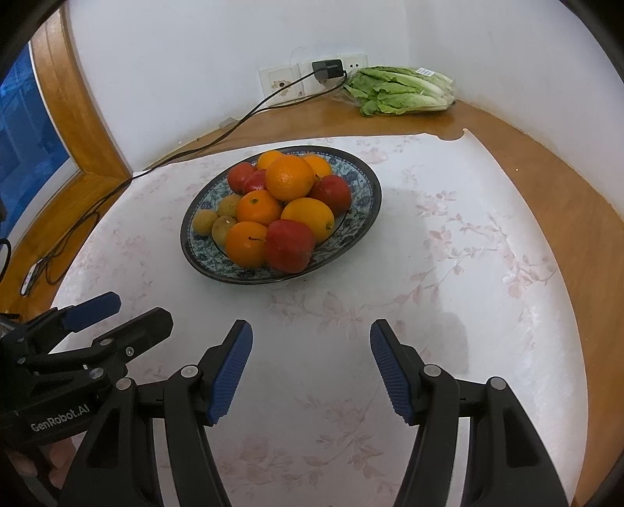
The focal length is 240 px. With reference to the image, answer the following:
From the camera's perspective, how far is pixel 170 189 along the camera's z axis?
285mm

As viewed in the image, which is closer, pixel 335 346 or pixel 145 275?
pixel 335 346

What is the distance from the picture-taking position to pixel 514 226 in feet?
0.498

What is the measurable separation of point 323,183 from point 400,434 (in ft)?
0.560

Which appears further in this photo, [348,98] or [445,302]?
[348,98]

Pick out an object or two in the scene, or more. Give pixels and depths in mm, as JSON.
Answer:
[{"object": "patterned plate", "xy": [362, 203], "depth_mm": 186}]

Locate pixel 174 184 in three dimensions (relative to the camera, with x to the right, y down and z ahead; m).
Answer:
(-0.197, -0.111, 0.292)

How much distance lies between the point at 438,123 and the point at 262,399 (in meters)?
0.430

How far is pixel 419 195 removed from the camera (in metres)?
0.193

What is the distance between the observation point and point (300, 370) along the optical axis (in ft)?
0.417

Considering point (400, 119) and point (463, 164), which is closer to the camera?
point (463, 164)

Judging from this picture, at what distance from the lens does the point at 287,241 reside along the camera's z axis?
12.8cm

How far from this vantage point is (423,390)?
0.222 feet

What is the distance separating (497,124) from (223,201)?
1.702 ft

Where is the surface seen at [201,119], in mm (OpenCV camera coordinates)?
(-229, -296, 395)

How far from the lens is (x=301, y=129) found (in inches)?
13.25

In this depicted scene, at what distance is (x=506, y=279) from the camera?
12.9cm

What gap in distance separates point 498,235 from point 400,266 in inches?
3.71
